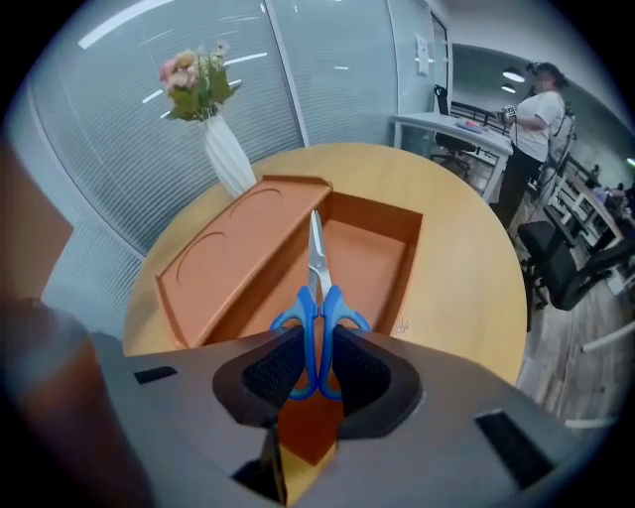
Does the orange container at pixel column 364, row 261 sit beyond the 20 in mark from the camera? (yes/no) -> no
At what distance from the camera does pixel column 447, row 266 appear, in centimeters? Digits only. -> 16.7
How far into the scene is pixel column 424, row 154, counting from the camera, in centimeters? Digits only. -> 179.9
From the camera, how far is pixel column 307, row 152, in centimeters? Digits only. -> 54.7
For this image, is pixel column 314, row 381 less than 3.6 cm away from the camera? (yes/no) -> no
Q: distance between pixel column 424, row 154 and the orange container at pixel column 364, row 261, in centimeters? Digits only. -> 273.7
